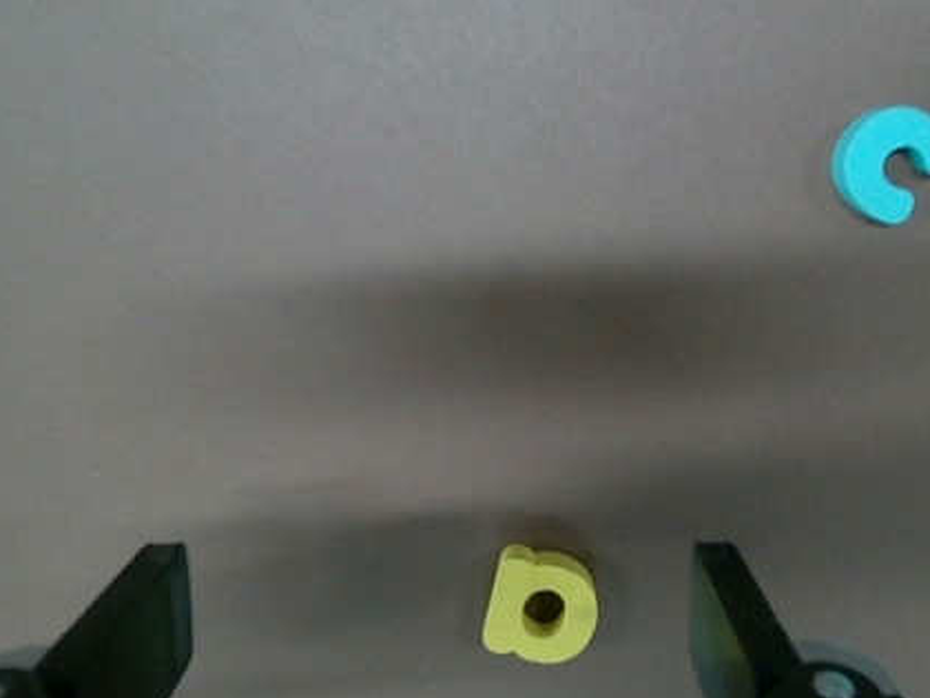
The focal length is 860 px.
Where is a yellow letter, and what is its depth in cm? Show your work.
Pixel: (541, 617)
Endpoints: (532, 661), (555, 555)
Size in pixels = √((555 − 532)² + (661 − 555)²) = 108 px
Physical size ≈ 2.5 cm
Distance = focal length × physical size / size in pixels = 860 × 2.5 / 108 = 19.9 cm
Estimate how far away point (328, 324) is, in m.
0.198
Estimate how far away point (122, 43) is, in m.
0.192
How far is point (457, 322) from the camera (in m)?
0.197
